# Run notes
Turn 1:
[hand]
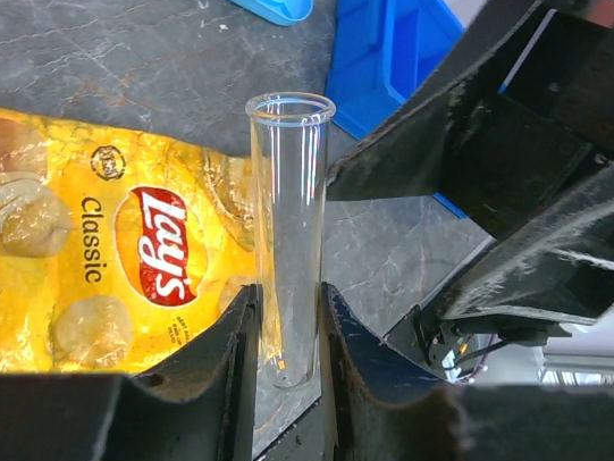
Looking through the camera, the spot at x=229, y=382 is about 8 centimetres away.
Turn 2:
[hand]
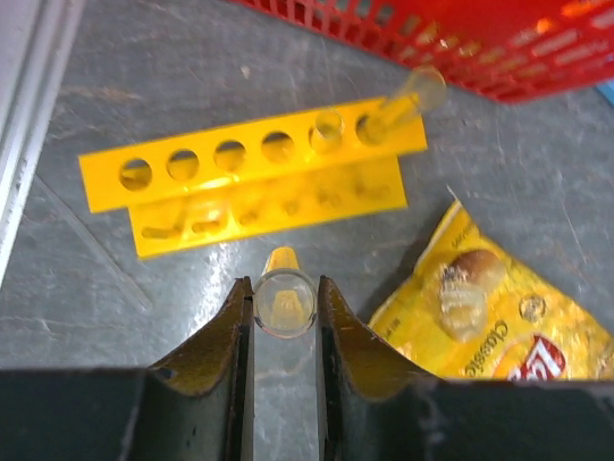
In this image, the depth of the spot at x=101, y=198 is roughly 29 centimetres.
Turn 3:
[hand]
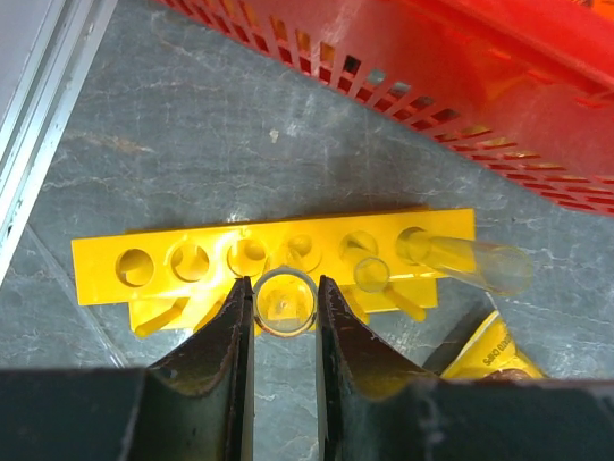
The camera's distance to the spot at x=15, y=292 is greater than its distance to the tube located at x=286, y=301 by 21 centimetres.
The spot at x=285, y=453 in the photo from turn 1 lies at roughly 38 centimetres from the camera.
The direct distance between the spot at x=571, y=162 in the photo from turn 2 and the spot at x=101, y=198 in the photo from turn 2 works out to 39 centimetres.
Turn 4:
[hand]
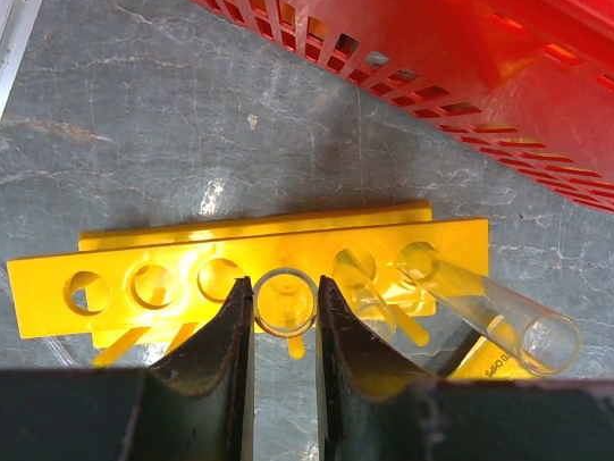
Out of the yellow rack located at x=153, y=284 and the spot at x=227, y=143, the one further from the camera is the spot at x=227, y=143.
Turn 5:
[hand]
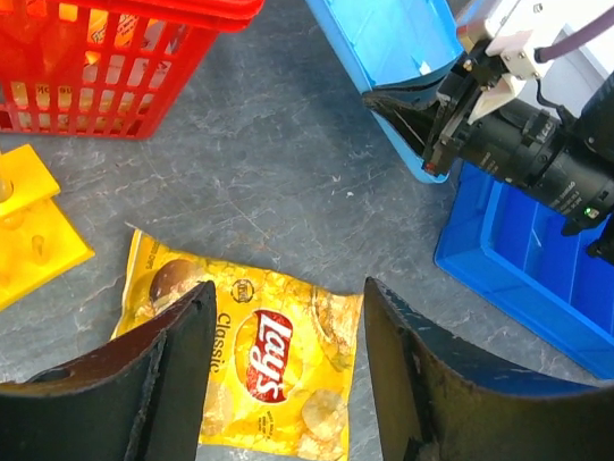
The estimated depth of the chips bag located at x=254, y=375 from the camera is 41 centimetres.
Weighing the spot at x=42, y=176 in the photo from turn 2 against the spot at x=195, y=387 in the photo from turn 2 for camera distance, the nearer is the spot at x=195, y=387 in the photo from turn 2.
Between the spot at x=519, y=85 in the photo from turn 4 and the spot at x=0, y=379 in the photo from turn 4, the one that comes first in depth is the spot at x=0, y=379 in the photo from turn 4.
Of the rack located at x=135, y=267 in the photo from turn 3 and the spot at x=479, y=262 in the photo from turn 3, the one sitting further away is the rack located at x=135, y=267 in the photo from turn 3.
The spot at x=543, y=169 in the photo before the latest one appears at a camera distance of 25 centimetres.
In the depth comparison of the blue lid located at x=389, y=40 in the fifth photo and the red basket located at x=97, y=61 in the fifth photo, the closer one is the red basket.
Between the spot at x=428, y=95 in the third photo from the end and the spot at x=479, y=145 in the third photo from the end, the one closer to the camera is the spot at x=428, y=95 in the third photo from the end.
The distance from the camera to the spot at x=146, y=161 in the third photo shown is 34 centimetres.
